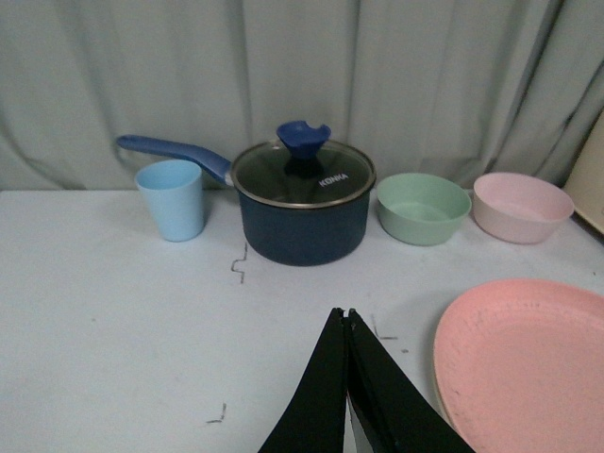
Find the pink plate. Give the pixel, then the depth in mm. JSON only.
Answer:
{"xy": [528, 369], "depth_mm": 319}

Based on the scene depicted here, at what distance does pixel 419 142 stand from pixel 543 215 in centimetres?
19.6

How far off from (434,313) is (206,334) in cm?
22.9

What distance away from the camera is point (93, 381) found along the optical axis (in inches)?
12.83

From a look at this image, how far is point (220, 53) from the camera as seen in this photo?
1.422ft

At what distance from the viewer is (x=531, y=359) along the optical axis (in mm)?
327

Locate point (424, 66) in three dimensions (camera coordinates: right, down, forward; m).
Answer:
(0.143, -0.193, 0.436)

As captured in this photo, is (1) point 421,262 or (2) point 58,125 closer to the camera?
(1) point 421,262

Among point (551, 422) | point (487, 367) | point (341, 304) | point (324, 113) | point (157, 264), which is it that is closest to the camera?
point (551, 422)

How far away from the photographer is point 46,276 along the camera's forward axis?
1.416 feet

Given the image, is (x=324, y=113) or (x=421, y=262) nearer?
(x=421, y=262)

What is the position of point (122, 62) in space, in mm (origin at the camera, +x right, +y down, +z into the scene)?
(-212, -200, 440)

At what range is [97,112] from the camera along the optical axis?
0.474 m

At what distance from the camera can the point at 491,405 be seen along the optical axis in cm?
29.2

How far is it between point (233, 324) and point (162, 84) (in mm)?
298

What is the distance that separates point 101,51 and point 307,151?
0.269 metres

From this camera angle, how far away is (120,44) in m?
0.427

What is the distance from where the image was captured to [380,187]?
1.678 ft
